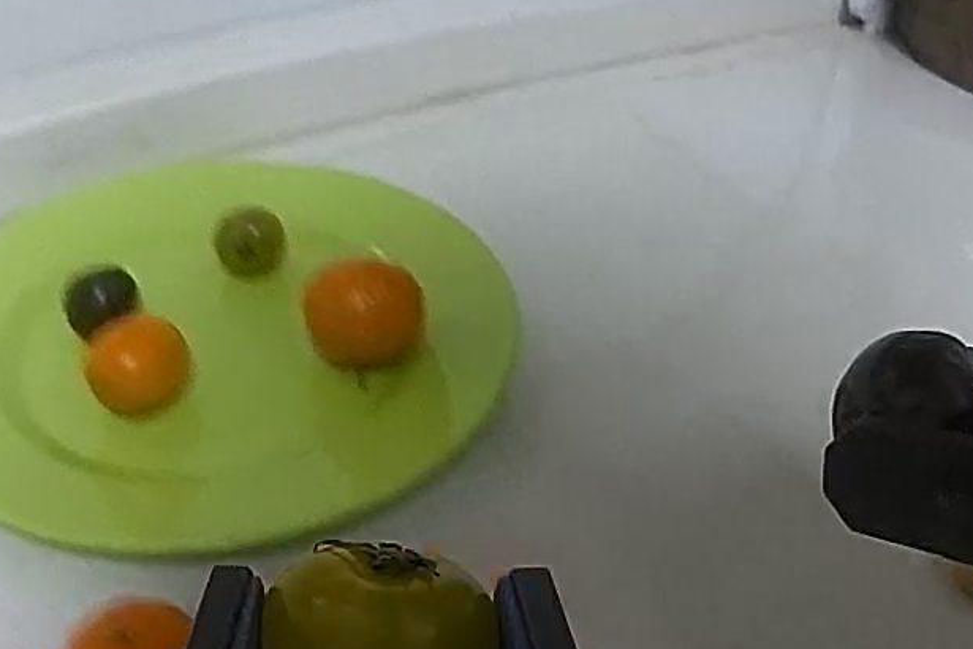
The breadth of the orange near column 138, row 355 is about 34 mm.
Between the green tomato near column 375, row 633 and the lime-green plate near column 279, row 442, the one that comes first in depth is the green tomato.
